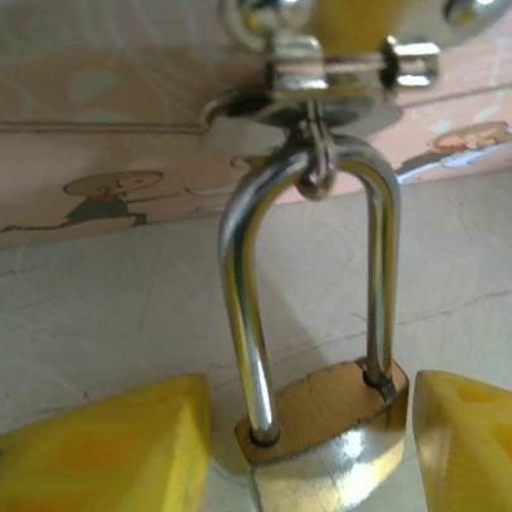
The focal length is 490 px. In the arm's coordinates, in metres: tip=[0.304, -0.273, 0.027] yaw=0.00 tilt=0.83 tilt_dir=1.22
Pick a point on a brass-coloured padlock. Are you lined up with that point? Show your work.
Brass-coloured padlock: at (321, 424)
Spot straight below the gripper: (310, 398)
Gap right in the picture: about -0.005 m, ignoring height (the point only appears right of the landing spot because of the viewpoint)
Gap up in the picture: about -0.003 m
Picture right, in the arm's axes = (cos(yaw), sin(yaw)) = (cos(0.00), sin(0.00)) = (1.000, 0.000)
Picture up, in the arm's axes = (-sin(yaw), cos(yaw)) = (0.000, 1.000)
Move = gap right * picture right + gap up * picture up = -0.005 * (1.000, 0.000) + (-0.003) * (0.000, 1.000) = (-0.005, -0.003) m
Goal = tip + move = (0.304, -0.273) + (-0.005, -0.003) = (0.299, -0.276) m
Length of the move = sqrt((-0.005)^2 + (-0.003)^2) = 0.006 m
Lined up (within 0.02 m)? 0.006 < 0.02, so yes
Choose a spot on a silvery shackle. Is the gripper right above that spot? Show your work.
Silvery shackle: at (241, 286)
Spot straight below the gripper: (310, 398)
Gap right in the picture: about -0.022 m
Gap up in the picture: about 0.014 m
Picture right, in the arm's axes = (cos(yaw), sin(yaw)) = (cos(0.00), sin(0.00)) = (1.000, 0.000)
Picture up, in the arm's axes = (-sin(yaw), cos(yaw)) = (0.000, 1.000)
Move = gap right * picture right + gap up * picture up = -0.022 * (1.000, 0.000) + 0.014 * (0.000, 1.000) = (-0.022, 0.014) m
Goal = tip + move = (0.304, -0.273) + (-0.022, 0.014) = (0.282, -0.259) m
Length of the move = sqrt((-0.022)^2 + 0.014^2) = 0.026 m
Lined up (within 0.02 m)? 0.026 >= 0.02, so no
